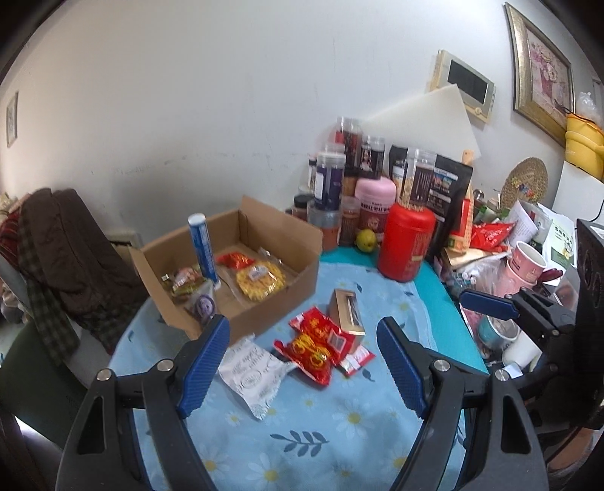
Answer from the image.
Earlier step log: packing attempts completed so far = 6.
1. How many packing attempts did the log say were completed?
The log said 6 packing attempts were completed.
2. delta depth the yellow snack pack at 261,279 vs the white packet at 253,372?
Relative to the camera, the yellow snack pack at 261,279 is deeper than the white packet at 253,372 by 0.154 metres.
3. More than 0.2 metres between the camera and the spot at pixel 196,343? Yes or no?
No
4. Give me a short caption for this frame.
Robot grippers over a snack-covered table
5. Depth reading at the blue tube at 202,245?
The depth of the blue tube at 202,245 is 0.347 metres.
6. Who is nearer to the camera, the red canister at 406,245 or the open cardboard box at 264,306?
Between the red canister at 406,245 and the open cardboard box at 264,306, the one closer to the camera is the open cardboard box.
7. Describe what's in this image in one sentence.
Two black gripper arms with blue pads reach over a cluttered table with a blue floral cloth, where snack packets lie in and around an open cardboard box and jars stand near the wall.
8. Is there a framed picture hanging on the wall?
Yes, there is.
